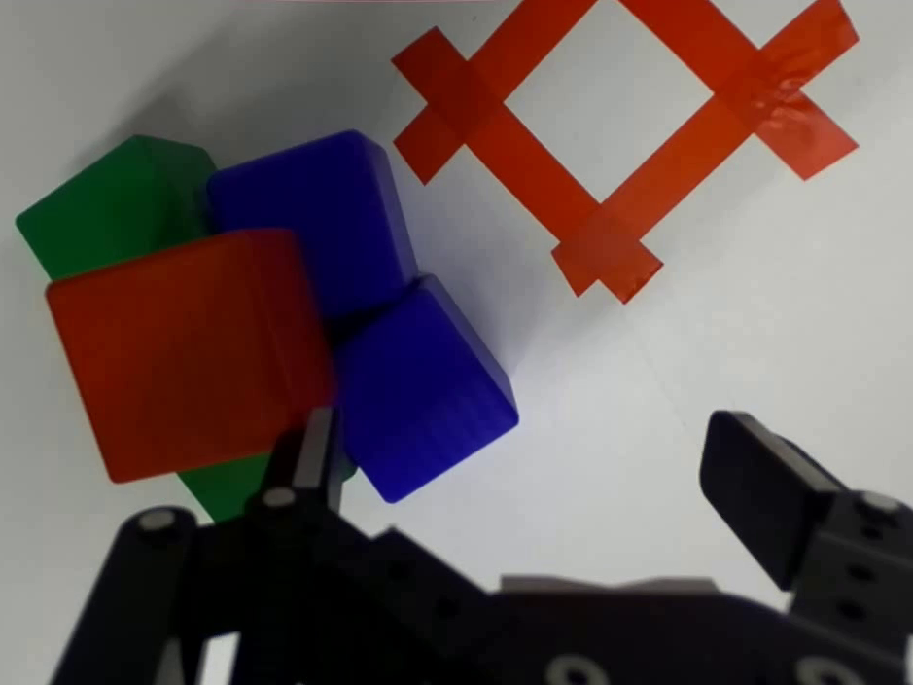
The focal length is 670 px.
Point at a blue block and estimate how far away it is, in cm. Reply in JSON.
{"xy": [428, 407], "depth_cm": 19.7}
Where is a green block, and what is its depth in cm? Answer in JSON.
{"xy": [125, 210], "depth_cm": 19.5}
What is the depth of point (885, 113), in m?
0.21
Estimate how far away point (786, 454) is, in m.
0.13
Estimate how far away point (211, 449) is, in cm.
15.6
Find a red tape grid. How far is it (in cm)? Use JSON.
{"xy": [756, 79], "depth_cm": 21.4}
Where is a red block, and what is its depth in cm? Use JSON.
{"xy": [191, 329], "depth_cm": 15.0}
